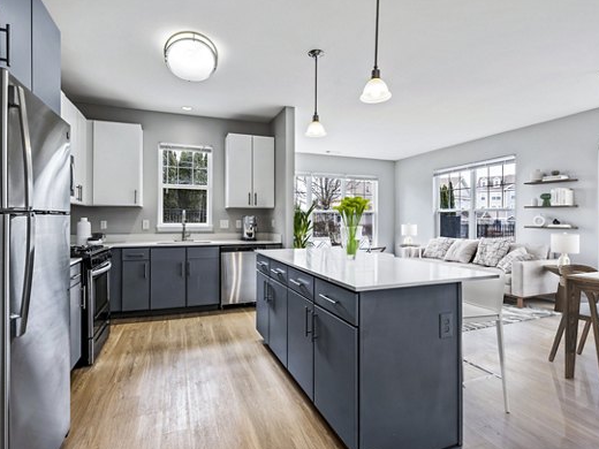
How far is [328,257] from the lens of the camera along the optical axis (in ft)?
8.83

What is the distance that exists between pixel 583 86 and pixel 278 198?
3.68 m

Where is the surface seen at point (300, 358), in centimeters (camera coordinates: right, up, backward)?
(0, -87, -221)

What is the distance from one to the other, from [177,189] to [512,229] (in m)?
5.34

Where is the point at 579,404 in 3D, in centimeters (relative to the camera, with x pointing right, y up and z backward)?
(173, -111, -211)

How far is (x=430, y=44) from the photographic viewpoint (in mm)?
2824

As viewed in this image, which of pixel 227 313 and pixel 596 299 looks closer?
pixel 596 299

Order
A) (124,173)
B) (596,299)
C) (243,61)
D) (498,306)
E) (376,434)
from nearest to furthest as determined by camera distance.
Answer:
1. (376,434)
2. (498,306)
3. (596,299)
4. (243,61)
5. (124,173)

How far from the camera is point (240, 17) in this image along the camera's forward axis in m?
2.48

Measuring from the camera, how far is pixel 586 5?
7.61 feet

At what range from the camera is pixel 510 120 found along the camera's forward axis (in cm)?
497

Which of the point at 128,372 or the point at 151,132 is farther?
the point at 151,132

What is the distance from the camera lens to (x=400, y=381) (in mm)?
1591

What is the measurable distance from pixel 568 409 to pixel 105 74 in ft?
15.2

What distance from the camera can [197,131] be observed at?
15.7 ft

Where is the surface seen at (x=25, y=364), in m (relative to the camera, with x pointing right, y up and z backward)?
(-1.06, -0.54, -1.30)

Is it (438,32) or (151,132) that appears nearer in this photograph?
(438,32)

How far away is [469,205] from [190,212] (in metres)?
5.06

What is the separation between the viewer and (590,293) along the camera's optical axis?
246cm

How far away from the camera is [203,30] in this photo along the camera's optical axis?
264 centimetres

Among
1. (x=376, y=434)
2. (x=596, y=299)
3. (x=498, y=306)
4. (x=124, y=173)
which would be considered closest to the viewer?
(x=376, y=434)

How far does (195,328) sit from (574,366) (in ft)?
10.9

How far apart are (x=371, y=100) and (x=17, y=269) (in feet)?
6.66
